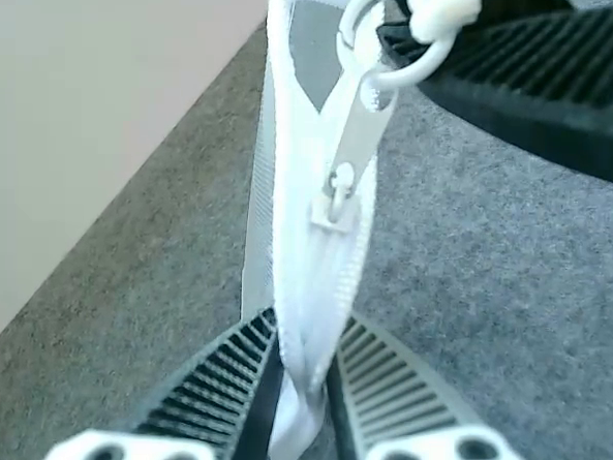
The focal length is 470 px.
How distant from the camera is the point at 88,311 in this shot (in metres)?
0.386

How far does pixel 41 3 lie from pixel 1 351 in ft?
0.946

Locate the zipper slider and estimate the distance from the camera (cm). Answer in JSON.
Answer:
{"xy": [337, 191], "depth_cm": 11.0}

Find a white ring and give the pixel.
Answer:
(390, 60)

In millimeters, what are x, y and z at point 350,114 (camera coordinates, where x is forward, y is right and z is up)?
(109, 10, 27)

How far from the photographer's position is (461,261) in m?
0.269

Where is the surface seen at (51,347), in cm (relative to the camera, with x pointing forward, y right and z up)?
(38.3, -20.7, -9.6)

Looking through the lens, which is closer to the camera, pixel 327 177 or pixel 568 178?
pixel 327 177

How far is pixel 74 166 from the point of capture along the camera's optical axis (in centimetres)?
42.1

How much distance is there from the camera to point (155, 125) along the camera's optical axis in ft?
1.491

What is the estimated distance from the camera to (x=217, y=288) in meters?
0.338

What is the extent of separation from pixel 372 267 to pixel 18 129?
1.003 ft

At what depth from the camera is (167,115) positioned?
459 mm

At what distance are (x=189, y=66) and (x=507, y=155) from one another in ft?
1.018

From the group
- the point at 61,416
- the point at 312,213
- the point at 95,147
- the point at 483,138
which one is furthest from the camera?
the point at 95,147

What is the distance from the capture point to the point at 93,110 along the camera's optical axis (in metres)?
0.414

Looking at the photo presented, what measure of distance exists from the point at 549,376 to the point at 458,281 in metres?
0.066

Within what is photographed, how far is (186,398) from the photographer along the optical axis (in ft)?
0.323

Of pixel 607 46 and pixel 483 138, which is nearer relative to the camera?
pixel 607 46
